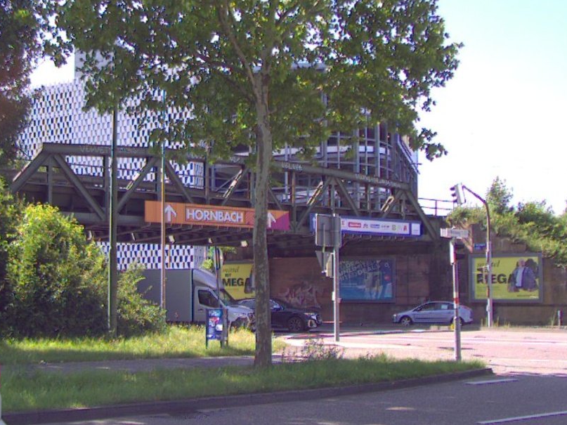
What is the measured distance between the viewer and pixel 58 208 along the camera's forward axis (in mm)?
30998

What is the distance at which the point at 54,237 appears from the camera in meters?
25.7

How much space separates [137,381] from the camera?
10489 millimetres

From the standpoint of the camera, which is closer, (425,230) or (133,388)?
(133,388)

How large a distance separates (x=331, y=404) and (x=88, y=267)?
617 inches

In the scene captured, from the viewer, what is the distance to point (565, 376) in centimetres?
1464

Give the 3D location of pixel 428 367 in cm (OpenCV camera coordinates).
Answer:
(288, 305, 1468)

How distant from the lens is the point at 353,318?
3918cm

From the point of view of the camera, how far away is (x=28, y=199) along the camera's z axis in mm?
27153

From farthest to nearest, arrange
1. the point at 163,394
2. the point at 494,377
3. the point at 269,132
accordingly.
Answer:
the point at 269,132 → the point at 494,377 → the point at 163,394

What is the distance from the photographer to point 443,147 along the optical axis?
1662 cm

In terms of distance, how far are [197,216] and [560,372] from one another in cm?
2236

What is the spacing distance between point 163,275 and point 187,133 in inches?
478

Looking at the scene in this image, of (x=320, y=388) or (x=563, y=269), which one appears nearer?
(x=320, y=388)

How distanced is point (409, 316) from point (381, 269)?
6.59 meters

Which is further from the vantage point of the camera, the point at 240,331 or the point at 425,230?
the point at 425,230

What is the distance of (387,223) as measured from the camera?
44.2m

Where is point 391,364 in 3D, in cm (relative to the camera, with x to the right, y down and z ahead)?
(208, 290, 1419)

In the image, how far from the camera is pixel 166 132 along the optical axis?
1580cm

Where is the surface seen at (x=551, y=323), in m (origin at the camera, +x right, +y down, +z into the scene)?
(12.68, 5.29, 36.60)

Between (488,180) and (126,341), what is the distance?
35484 millimetres

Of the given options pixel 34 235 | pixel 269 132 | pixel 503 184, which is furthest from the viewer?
pixel 503 184

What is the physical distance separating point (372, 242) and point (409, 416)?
39.9 meters
